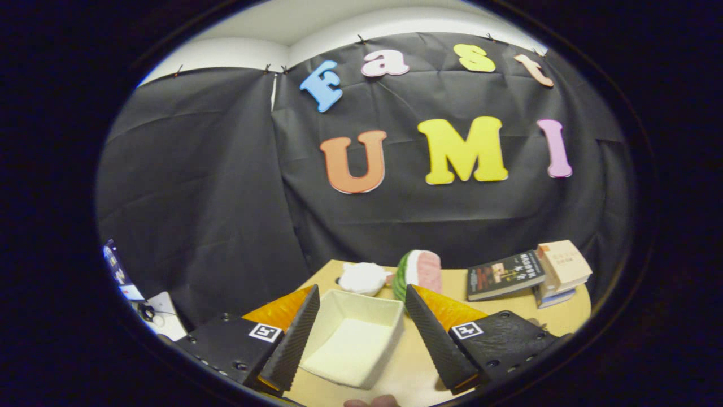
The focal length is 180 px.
Let me know whether the dark-covered book at column 504, row 275 is farther from the camera than 29cm. Answer yes or no.
=> Yes
How far are the dark-covered book at column 504, row 275 and the rounded plush watermelon slice at column 418, row 271 from each other? Use centimeters. No need to be exact.
=> About 30cm
Quick one: depth of point column 256, row 139? Use centimeters. No need to be exact.
=> About 86cm
Which is closer to the camera if you compare point column 351, row 181 and the rounded plush watermelon slice at column 418, row 271?
=> The rounded plush watermelon slice at column 418, row 271
How far into the scene is point column 474, row 93, counting from the camera? Use centimeters. No need to be exact.
=> About 52cm
Depth reading at point column 274, row 132? Use centimeters. No need to be exact.
=> About 95cm
Tell me the distance between point column 351, row 181 and point column 274, row 132. Use centimeters. No need to be exact.
=> About 65cm
Tell me the distance from the viewpoint to point column 380, row 115. Use centimeters. No need to be exact.
=> About 74cm
